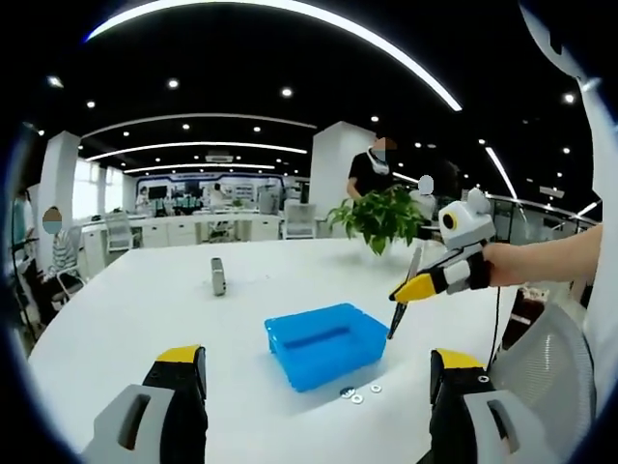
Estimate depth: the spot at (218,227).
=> The spot at (218,227) is at a depth of 151.0 in.
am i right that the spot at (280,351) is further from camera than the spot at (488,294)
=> no
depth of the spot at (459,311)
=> From the viewpoint of this photo, the spot at (459,311) is 17.2 in away.
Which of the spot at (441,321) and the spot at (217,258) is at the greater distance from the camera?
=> Comparing how far the spot at (441,321) and the spot at (217,258) are from the camera, the farther is the spot at (217,258).
